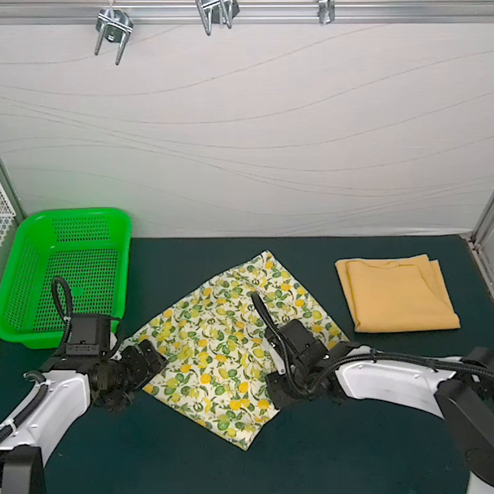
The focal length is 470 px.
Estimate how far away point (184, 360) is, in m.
0.988
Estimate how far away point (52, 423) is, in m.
0.534
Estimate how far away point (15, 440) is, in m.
0.473
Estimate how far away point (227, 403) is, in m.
0.931
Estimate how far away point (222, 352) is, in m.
1.003
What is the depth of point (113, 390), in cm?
76.8
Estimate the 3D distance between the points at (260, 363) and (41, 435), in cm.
55.1
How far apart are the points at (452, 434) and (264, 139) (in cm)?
74.5
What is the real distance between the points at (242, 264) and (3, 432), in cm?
76.1
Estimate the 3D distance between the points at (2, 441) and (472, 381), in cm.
51.4
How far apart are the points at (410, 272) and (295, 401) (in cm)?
48.9
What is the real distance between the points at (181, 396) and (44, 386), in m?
0.397
